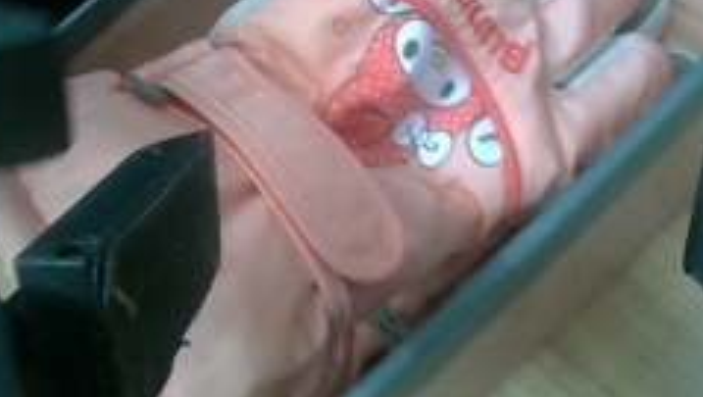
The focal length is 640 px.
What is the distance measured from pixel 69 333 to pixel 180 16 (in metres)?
0.222

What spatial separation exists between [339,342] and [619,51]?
0.363 feet

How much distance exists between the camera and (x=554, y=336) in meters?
0.206

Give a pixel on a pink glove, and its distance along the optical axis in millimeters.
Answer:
(416,69), 153 millimeters

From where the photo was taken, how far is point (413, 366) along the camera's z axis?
13.2 centimetres

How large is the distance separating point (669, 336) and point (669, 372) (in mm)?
10

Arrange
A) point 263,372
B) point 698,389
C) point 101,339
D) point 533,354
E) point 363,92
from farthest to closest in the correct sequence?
point 533,354 > point 698,389 > point 363,92 > point 263,372 > point 101,339

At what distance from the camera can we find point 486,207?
0.510 feet

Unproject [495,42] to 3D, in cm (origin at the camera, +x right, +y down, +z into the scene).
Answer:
(3.6, -3.9, 15.6)

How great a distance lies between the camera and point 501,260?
0.431 feet

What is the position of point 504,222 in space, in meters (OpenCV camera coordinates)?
(0.038, 0.006, 0.158)

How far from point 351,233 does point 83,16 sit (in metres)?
0.173

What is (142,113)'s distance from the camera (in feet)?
0.446

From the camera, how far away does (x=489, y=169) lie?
0.509 feet

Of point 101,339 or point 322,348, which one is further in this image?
point 322,348

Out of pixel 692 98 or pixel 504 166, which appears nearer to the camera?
pixel 692 98

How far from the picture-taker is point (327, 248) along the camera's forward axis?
0.434ft

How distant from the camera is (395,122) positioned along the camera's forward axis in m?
0.155
